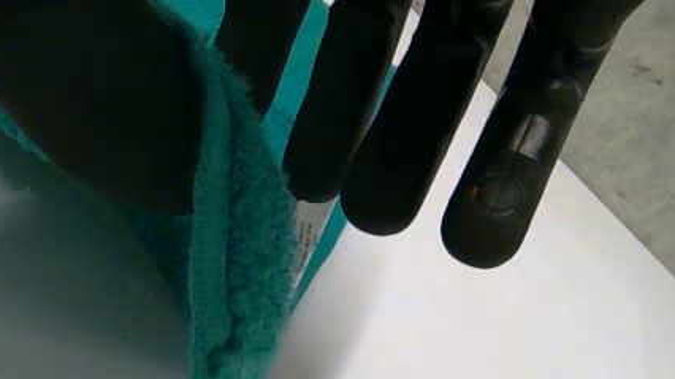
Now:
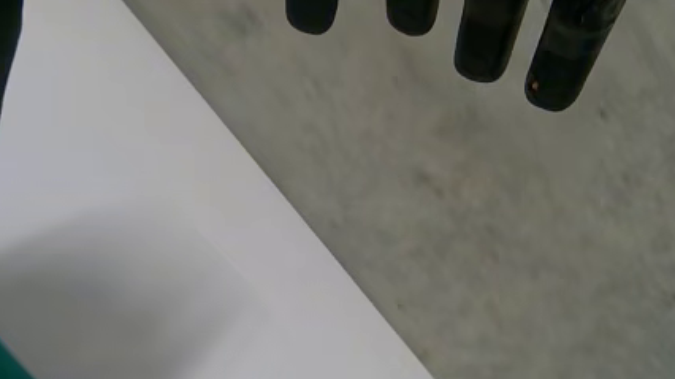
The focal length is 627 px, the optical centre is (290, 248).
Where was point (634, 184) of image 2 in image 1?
out of view
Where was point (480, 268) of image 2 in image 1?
out of view
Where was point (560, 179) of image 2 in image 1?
out of view
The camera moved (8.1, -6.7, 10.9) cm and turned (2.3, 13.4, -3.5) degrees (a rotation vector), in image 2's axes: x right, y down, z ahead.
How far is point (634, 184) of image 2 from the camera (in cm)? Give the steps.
In image 1: out of view, so can't triangulate
Depth by eye ≈ 49.9 cm
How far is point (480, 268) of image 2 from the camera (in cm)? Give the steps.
In image 1: out of view, so can't triangulate
Depth by eye ≈ 55.0 cm
